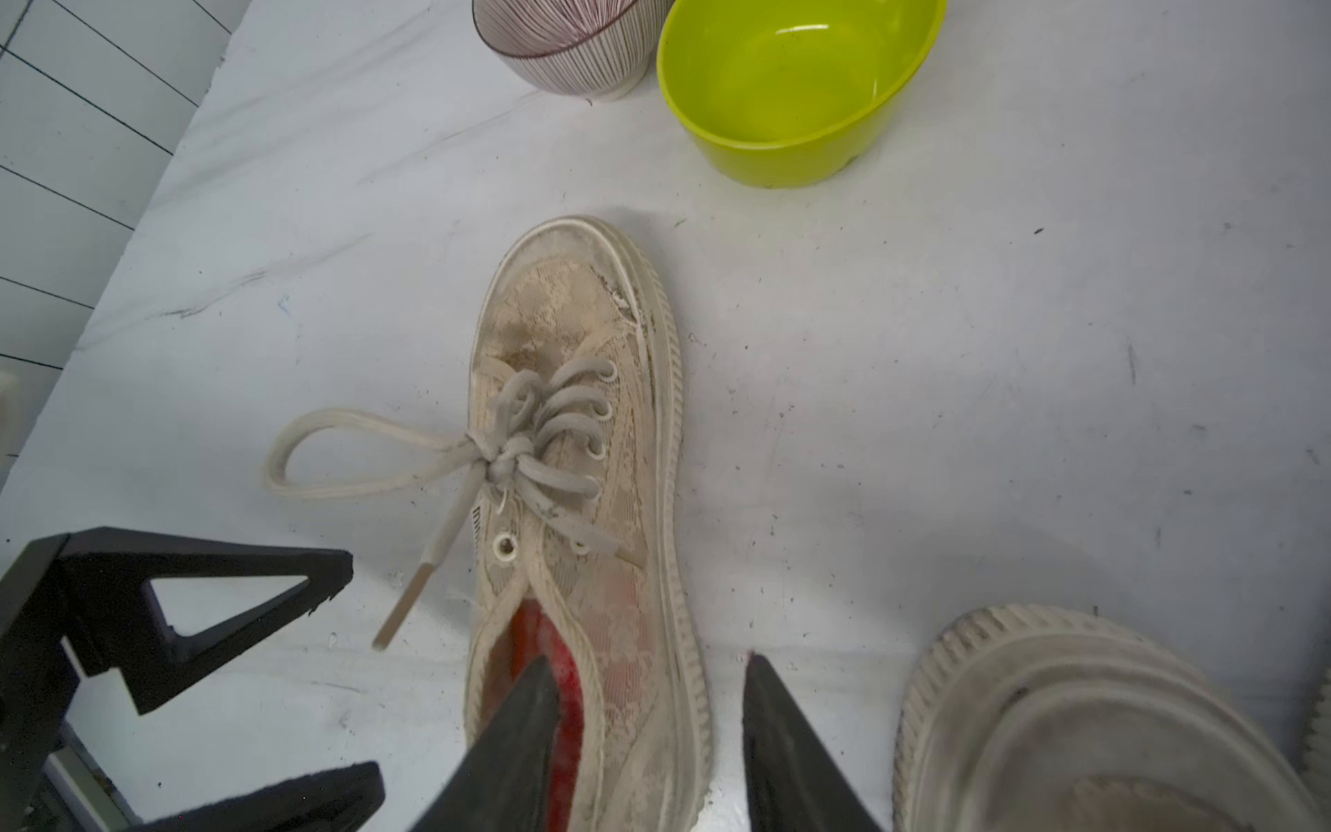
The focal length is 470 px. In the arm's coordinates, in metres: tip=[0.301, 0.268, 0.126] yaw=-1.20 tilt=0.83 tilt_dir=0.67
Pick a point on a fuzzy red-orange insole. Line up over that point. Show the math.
Fuzzy red-orange insole: at (534, 631)
Where the gripper would land: (729, 631)
Error right in the picture ≈ -0.063 m
Error up in the picture ≈ 0.002 m
Picture right, in the arm's axes = (cos(yaw), sin(yaw)) = (cos(-1.20), sin(-1.20)) = (0.362, -0.932)
Picture up, in the arm's axes = (-sin(yaw), cos(yaw)) = (0.932, 0.362)
Move = error right × picture right + error up × picture up = -0.063 × (0.362, -0.932) + 0.002 × (0.932, 0.362) = (-0.021, 0.059) m
New position = tip + move = (0.301, 0.268) + (-0.021, 0.059) = (0.280, 0.327) m
Distance to move = √((-0.021)² + 0.059²) = 0.063 m
Lined up already (within 0.02 m)? 0.063 ≥ 0.02, so no
